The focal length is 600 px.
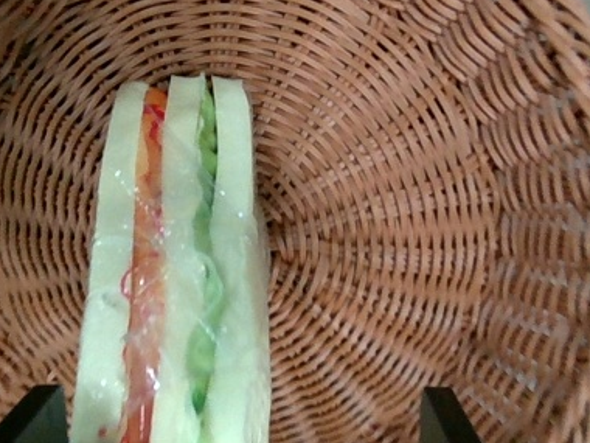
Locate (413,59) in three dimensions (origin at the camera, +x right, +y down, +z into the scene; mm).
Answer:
(45, -62, 228)

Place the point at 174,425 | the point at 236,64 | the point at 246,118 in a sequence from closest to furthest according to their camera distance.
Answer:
the point at 174,425, the point at 246,118, the point at 236,64

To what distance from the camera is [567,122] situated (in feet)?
0.64

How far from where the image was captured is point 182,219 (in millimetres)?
184

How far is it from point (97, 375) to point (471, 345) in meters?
0.15

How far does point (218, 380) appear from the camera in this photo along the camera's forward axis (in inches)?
6.40

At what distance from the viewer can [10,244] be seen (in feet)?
0.83

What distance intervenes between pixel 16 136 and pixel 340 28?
13.7 cm

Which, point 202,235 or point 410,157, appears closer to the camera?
point 202,235

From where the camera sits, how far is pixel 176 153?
19.6 centimetres

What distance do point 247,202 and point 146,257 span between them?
3.7 cm

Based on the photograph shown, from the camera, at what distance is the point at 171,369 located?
160 mm

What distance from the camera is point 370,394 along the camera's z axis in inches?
10.14

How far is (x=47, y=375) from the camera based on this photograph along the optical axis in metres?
0.27

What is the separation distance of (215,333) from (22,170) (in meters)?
0.13

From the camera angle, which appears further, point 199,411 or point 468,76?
point 468,76

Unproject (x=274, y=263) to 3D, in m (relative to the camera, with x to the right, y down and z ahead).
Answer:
(-0.009, 0.017, 0.247)

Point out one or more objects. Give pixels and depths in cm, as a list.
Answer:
- sandwich [171,333]: 16.5 cm
- basket [460,134]: 23.2 cm
